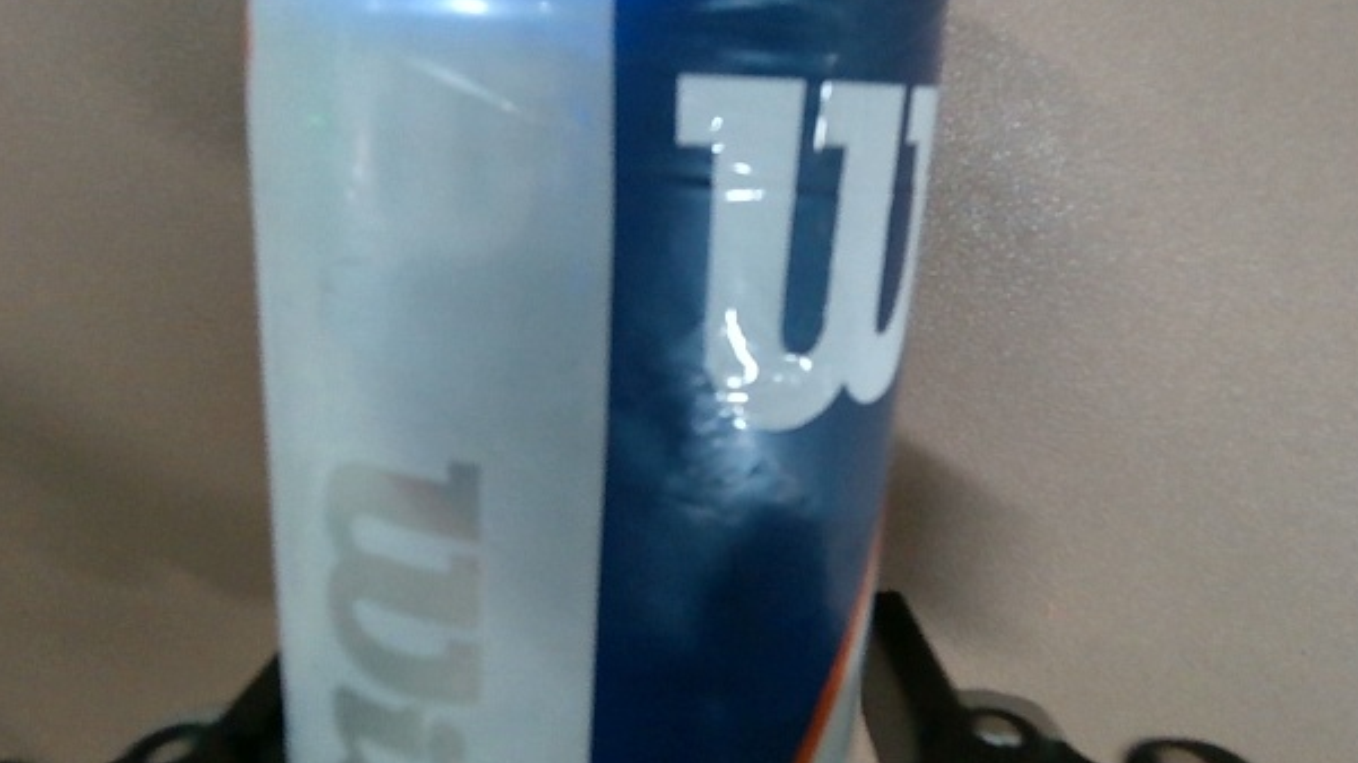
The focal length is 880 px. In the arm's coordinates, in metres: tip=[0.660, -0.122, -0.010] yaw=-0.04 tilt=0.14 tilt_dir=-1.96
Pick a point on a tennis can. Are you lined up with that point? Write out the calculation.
Tennis can: at (602, 317)
Where the gripper would land: (616, 614)
Gap right in the picture ≈ 0.007 m
Gap up in the picture ≈ 0.075 m
Picture right, in the arm's axes = (cos(yaw), sin(yaw)) = (cos(-0.04), sin(-0.04)) = (0.999, -0.040)
Picture up, in the arm's axes = (-sin(yaw), cos(yaw)) = (0.040, 0.999)
Move = gap right × picture right + gap up × picture up = 0.007 × (0.999, -0.040) + 0.075 × (0.040, 0.999) = (0.010, 0.075) m
Goal = tip + move = (0.660, -0.122) + (0.010, 0.075) = (0.670, -0.047) m
Length of the move = √(0.010² + 0.075²) = 0.076 m
Lined up (within 0.02 m)? 0.076 ≥ 0.02, so no
